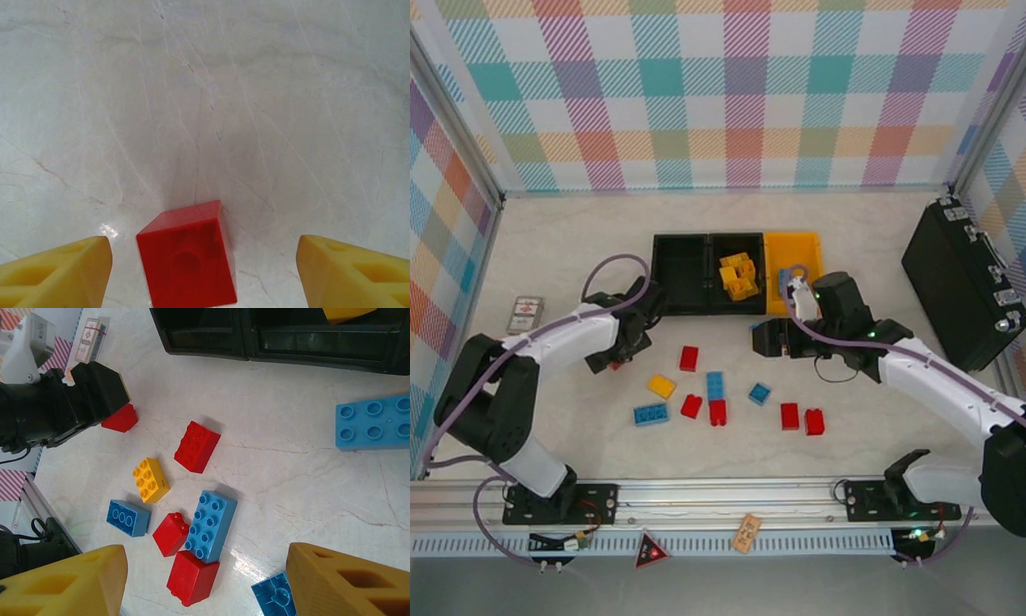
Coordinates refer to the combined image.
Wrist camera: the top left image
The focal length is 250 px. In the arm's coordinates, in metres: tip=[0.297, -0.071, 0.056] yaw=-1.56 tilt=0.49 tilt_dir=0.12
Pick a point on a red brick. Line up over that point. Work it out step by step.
Red brick: pixel (187, 263)
Where the gripper would land: (203, 250)
Error right in the image ≈ -0.006 m
Error up in the image ≈ -0.004 m
Image right, in the arm's axes = (cos(yaw), sin(yaw)) = (cos(-1.56), sin(-1.56)) = (0.011, -1.000)
Image up, in the arm's axes = (-sin(yaw), cos(yaw)) = (1.000, 0.011)
Move = error right × image right + error up × image up = -0.006 × (0.011, -1.000) + (-0.004) × (1.000, 0.011) = (-0.004, 0.006) m
New position = tip + move = (0.297, -0.071) + (-0.004, 0.006) = (0.293, -0.065) m
Length of the move = √((-0.004)² + 0.006²) = 0.007 m
Lined up before the move (within 0.02 m)? 0.007 < 0.02, so yes
